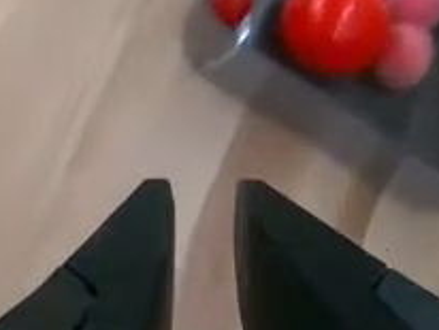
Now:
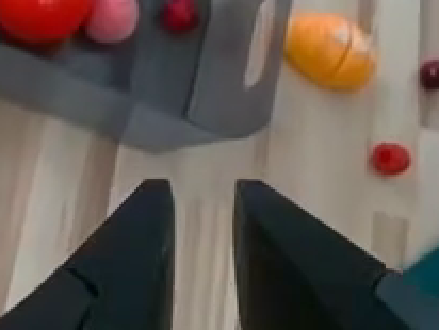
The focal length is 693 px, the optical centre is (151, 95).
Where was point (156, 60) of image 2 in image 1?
[438, 113]
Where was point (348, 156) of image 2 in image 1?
out of view
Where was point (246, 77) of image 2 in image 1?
out of view
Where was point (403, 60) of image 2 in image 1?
out of view
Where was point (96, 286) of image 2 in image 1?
on the gripper
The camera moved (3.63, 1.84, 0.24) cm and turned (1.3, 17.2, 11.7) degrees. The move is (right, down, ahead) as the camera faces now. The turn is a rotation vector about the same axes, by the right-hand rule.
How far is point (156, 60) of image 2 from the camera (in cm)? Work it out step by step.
Match in image 1: (438, 113)
Lens distortion: small
With the camera's turn undone = (438, 113) rotated by (-1.3, -17.2, -11.7) degrees = (216, 93)
Parallax in x = 216 - 156 = 60 px
Pixels from centre = 216 - 151 = 65 px
Depth = (focal length * move right - pixels from centre * move ahead) / parallax = (693 * 3.63 - 65 * 0.24) / 60 = (2515.59 - 15.6) / 60 = 2499.99 / 60 = 41.7 cm
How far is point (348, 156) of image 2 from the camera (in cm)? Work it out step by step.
Match in image 1: out of view, so can't triangulate
Depth by eye ~ 46.0 cm
